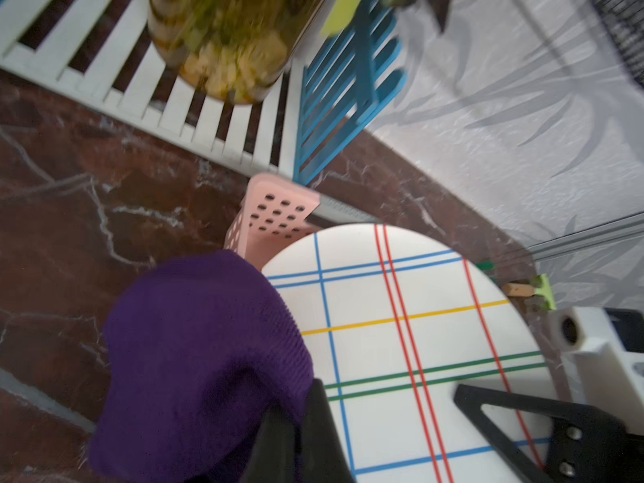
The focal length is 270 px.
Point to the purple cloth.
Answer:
(197, 355)

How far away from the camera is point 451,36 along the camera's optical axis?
0.393 metres

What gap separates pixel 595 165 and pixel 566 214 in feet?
0.491

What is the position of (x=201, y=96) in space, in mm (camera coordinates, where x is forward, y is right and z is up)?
(274, -128, 143)

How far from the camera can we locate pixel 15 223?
16.8 cm

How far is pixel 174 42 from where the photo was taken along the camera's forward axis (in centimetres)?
24.2

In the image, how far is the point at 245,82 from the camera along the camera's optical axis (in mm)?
276

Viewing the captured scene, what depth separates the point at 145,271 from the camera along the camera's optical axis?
20.7 centimetres

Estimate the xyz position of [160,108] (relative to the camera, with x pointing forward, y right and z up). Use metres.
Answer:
(0.244, -0.154, 0.118)

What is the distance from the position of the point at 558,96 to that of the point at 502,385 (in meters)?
0.461

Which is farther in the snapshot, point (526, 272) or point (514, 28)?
point (526, 272)

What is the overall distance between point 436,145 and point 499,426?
45.8 cm

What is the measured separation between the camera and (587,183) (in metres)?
0.603

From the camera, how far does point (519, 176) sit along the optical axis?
59.9cm

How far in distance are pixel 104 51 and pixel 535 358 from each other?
0.434m

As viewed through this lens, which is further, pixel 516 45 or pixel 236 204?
pixel 516 45

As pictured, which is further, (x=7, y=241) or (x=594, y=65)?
(x=594, y=65)

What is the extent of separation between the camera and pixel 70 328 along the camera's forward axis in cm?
16.9
